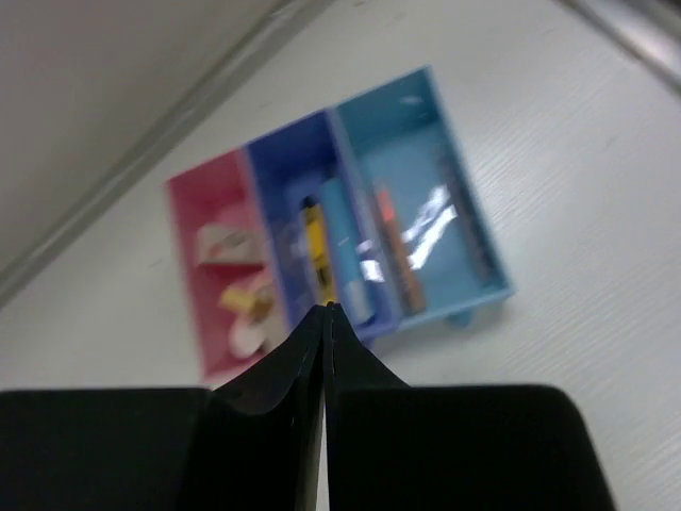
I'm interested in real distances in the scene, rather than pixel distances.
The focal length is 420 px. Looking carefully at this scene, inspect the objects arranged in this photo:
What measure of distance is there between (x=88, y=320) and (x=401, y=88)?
380mm

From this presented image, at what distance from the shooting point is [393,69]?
37.4 cm

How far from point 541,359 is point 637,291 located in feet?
0.270

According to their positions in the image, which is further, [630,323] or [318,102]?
[318,102]

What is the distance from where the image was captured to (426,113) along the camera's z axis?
341 mm

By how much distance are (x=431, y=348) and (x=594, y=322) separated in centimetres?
11.8

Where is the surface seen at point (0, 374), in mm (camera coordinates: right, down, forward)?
(-374, 126, 455)

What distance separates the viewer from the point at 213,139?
419mm

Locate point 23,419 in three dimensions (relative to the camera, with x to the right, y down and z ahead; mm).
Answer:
(-25, 12, 32)

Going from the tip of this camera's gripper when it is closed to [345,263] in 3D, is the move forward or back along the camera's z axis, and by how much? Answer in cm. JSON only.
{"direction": "forward", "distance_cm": 20.0}

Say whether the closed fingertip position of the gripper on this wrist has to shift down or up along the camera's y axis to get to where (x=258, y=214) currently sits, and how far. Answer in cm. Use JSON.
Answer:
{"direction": "up", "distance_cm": 5.1}

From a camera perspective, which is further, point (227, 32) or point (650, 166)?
point (227, 32)

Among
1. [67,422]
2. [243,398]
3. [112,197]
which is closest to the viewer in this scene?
[67,422]

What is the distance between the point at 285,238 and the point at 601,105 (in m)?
0.266

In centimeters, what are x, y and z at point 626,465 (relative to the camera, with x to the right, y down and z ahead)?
(19.2, 14.0, 28.1)

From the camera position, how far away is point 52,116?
1.233 feet

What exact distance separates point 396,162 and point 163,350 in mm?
278

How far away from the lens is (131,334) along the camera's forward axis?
1.351 feet

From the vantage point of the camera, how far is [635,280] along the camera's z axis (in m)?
0.296

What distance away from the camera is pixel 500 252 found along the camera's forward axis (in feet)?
1.064

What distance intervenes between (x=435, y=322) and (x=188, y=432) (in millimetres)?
313

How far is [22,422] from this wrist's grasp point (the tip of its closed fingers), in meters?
0.119

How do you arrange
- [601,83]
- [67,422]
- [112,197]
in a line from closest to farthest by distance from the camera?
[67,422], [601,83], [112,197]

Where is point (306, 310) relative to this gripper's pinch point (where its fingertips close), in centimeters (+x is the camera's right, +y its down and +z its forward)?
(-2.3, 2.1, 18.1)

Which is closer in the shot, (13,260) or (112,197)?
(112,197)

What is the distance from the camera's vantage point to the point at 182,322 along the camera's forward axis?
0.397 metres

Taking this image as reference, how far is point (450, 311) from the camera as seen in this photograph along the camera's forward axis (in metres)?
0.257
